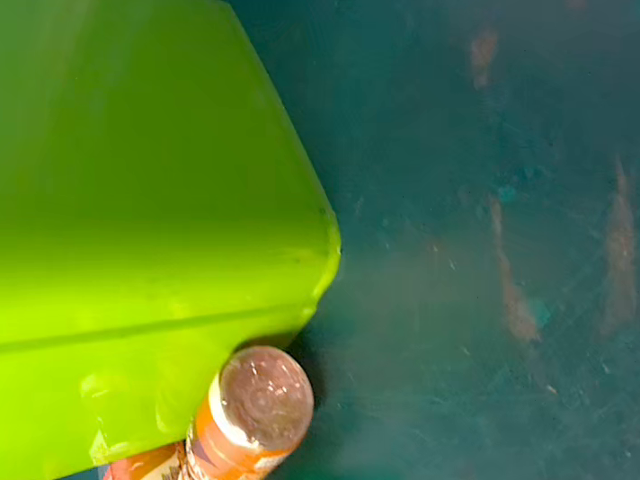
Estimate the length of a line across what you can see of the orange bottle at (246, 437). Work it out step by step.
Actual size ≈ 4.9 cm
Opposite edges: (204, 402), (278, 463)
Size in the image = √((278 − 204)² + (463 − 402)²) = 96 px
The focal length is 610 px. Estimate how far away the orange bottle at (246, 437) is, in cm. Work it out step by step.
Distance = focal length × actual size / size in the image = 610 × 4.9 / 96 = 31.1 cm
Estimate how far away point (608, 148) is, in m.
0.216
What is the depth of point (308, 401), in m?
0.338
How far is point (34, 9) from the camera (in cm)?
31.5
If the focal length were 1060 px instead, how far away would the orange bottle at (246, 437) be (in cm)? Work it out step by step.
Distance = focal length × actual size / size in the image = 1060 × 4.9 / 96 = 54.1 cm
